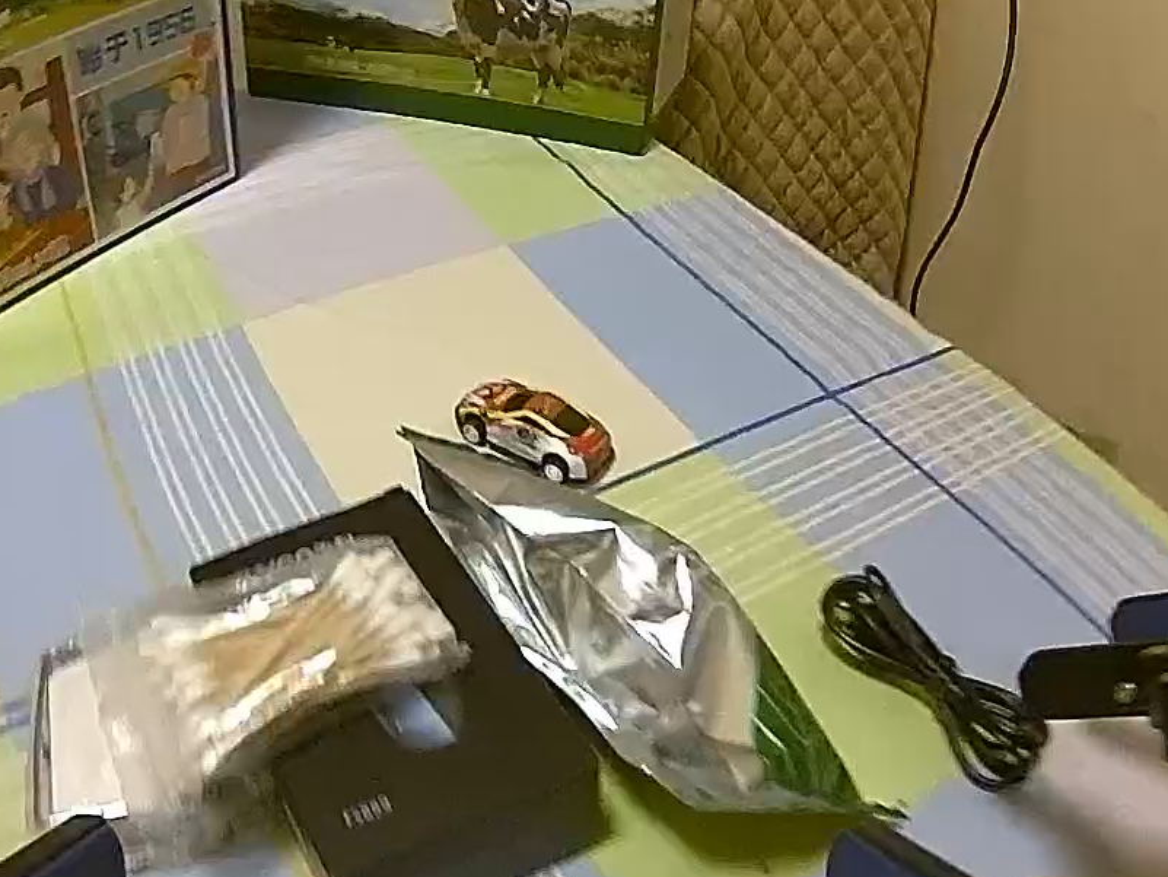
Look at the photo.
> I'm trying to figure out if the toy car or the black box is closer to the camera. Which?
the black box
> How much jaw opening does the silver foil pouch require? Use m. A rough figure will do.
0.06 meters
